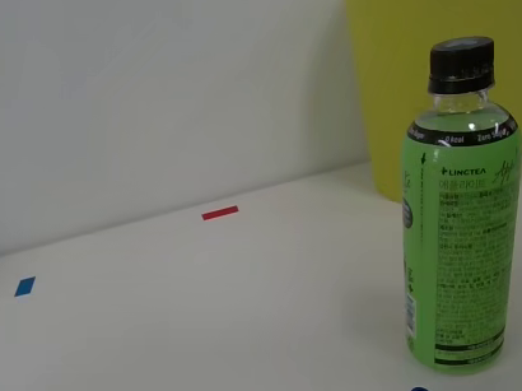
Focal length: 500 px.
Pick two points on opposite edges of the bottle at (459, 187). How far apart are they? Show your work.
Real span ≈ 20.3 cm
Edge pixels: (450, 371), (468, 37)
Span in pixels = √((468 − 450)² + (371 − 37)²) = 334 px
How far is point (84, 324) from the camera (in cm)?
48.5
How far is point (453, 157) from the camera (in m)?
0.257
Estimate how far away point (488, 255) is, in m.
0.282
